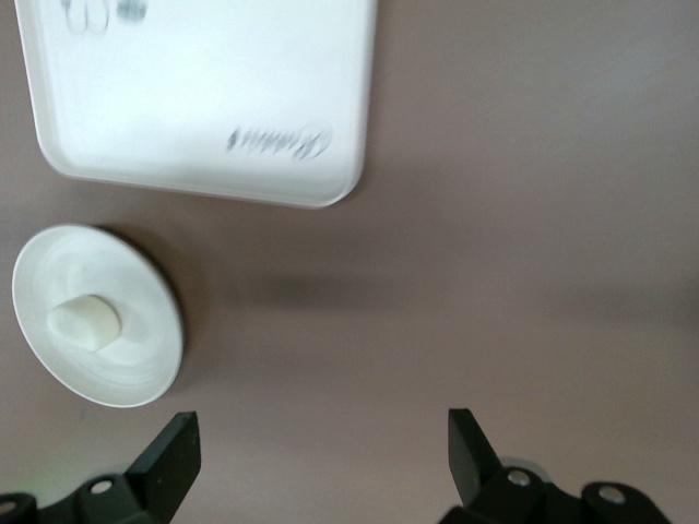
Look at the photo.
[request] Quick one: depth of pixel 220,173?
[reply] About 360 millimeters from the camera.
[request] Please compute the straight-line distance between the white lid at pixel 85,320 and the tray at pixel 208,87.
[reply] I'd say 245 millimeters.
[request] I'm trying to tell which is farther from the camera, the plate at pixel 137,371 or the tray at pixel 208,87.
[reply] The plate is the farther one.
